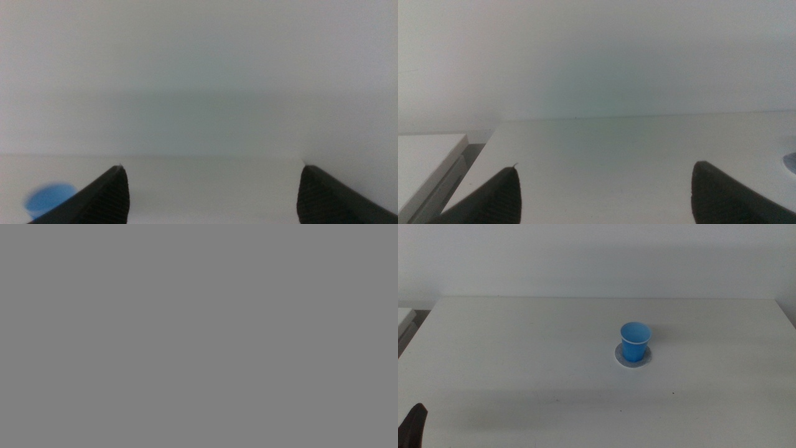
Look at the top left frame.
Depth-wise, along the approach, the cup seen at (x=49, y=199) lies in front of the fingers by 28 cm.
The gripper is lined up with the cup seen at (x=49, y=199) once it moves 25 cm left and 22 cm down.
